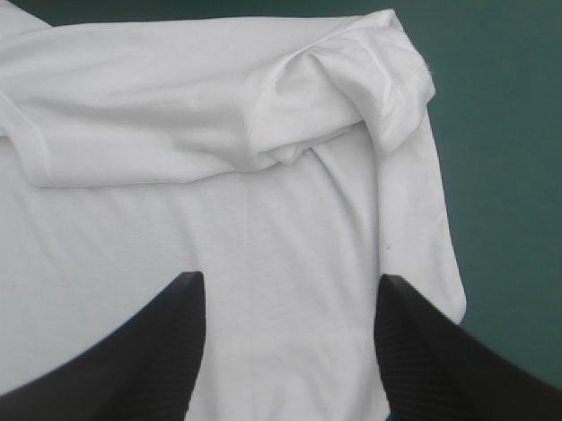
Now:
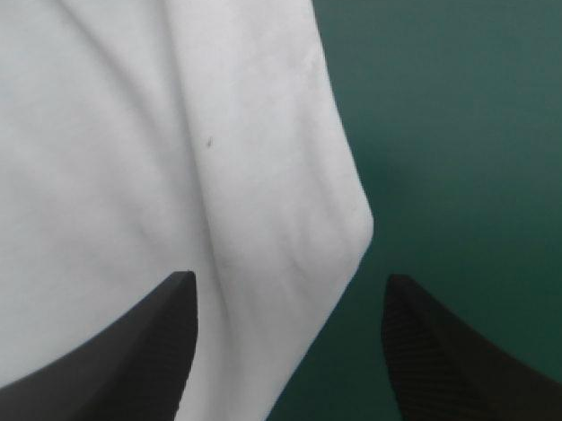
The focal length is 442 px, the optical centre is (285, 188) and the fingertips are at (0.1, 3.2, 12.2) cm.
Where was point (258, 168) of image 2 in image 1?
[409, 264]
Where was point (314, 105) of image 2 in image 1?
[440, 239]
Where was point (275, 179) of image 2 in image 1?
[416, 271]
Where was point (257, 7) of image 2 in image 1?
[418, 193]
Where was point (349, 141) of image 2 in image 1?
[457, 259]
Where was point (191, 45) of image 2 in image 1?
[387, 204]
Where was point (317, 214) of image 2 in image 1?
[437, 293]
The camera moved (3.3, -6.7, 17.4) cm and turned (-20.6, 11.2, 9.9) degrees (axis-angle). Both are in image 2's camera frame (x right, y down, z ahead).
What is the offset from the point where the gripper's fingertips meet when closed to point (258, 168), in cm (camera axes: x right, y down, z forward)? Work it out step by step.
In image 1: (409, 264)
Lens distortion: small
Without the rotation = (409, 264) rotated by (20.6, -11.2, -9.9) degrees = (317, 89)
Parallax in y = 89 − 168 = -79 px
Pixels from centre = 89 − 188 = -99 px
Depth = (focal length × move down − pixels from centre × move ahead) / parallax = (442 × (-6.7) − (-99) × 17.4) / (-79) = (-2961.4 − (-1722.6)) / (-79) = -1238.8 / (-79) = 15.7 cm
Right of the camera = (x − centre x) × depth / focal length = (258 − 285) × 15.7 / 442 = -1.0 cm
Down from the camera = (y − centre y) × depth / focal length = (168 − 188) × 15.7 / 442 = -0.7 cm
From the fingertips = (right, down, depth) − fingertips = (-1.0, -0.7, 15.7) − (0.1, 3.2, 12.2) = (-1.1, -3.9, 3.5) cm
Between the fingers? no
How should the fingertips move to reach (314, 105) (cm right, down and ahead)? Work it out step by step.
In image 1: (440, 239)
Lens distortion: small
Without the rotation = (440, 239) rotated by (20.6, -11.2, -9.9) degrees = (344, 59)
Parallax in y = 59 − 105 = -46 px
Pixels from centre = 59 − 188 = -129 px
Depth = (focal length × move down − pixels from centre × move ahead) / parallax = (442 × (-6.7) − (-129) × 17.4) / (-46) = (-2961.4 − (-2244.6)) / (-46) = -716.8 / (-46) = 15.6 cm
Right of the camera = (x − centre x) × depth / focal length = (314 − 285) × 15.6 / 442 = 1.0 cm
Down from the camera = (y − centre y) × depth / focal length = (105 − 188) × 15.6 / 442 = -2.9 cm
From the fingertips = (right, down, depth) − fingertips = (1.0, -2.9, 15.6) − (0.1, 3.2, 12.2) = (0.9, -6.1, 3.4) cm
Between the fingers? no
